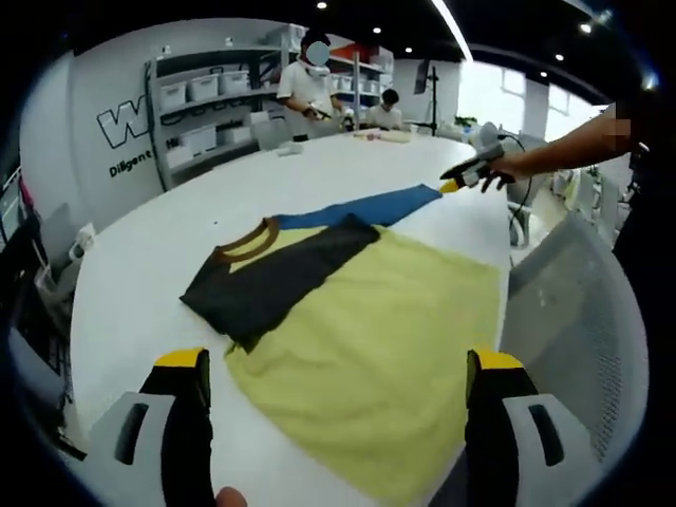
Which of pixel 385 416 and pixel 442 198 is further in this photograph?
pixel 442 198

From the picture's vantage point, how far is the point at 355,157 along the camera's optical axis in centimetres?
88.5

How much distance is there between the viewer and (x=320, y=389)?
0.190 m

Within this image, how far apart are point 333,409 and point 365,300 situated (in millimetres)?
145

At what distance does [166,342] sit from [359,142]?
1321 mm

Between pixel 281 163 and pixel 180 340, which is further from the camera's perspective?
pixel 281 163

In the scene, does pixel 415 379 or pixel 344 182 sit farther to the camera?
pixel 344 182

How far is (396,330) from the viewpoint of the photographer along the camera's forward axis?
0.246 meters

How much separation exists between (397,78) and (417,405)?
6.280 m

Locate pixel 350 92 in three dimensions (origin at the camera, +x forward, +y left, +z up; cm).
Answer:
(296.3, -12.8, 259.8)

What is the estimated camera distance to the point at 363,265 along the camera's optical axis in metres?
0.339

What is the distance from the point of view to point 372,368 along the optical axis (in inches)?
8.21

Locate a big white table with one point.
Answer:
[148,264]

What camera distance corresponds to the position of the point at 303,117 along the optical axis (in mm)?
1394

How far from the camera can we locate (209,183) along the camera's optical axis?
74.0 centimetres

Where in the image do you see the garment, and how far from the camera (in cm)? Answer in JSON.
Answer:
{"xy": [370, 327], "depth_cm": 25.0}

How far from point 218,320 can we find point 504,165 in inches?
22.46

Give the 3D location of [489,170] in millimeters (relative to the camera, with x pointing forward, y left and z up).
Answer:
(381, -315, 176)

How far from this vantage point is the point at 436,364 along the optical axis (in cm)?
20.5
